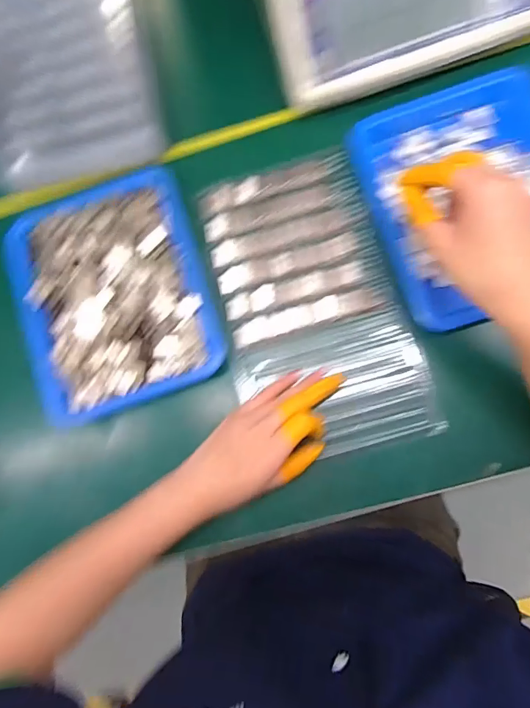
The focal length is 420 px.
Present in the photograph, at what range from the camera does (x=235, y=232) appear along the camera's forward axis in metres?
0.42

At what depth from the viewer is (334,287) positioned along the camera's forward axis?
0.40 m

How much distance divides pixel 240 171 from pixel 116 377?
0.24 m

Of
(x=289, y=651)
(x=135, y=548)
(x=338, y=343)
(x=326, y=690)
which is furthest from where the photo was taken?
(x=338, y=343)

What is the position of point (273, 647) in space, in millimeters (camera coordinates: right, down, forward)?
(6, 217, 313)

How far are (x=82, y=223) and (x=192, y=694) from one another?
395 mm

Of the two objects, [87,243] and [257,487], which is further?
[87,243]

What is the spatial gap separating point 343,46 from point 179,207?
8.29 inches

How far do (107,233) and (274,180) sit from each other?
0.17 metres

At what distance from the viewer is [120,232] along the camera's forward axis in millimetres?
406

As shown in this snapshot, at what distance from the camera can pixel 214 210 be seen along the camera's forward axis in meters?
0.42

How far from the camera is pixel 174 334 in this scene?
0.40 m

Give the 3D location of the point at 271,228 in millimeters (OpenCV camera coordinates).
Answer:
(6, -122, 415)

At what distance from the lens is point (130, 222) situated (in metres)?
0.41

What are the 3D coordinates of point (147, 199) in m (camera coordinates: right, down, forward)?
(-0.116, -0.153, 0.419)

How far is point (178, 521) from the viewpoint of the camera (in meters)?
0.35

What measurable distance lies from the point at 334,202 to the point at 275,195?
2.36 inches

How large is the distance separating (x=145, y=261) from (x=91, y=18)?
39.1cm

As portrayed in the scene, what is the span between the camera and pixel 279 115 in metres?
0.42

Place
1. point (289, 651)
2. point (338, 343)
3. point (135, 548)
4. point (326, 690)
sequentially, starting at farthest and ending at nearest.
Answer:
1. point (338, 343)
2. point (135, 548)
3. point (289, 651)
4. point (326, 690)

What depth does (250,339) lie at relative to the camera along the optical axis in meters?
0.41

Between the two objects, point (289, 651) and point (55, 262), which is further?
point (55, 262)

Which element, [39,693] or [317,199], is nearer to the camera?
[39,693]
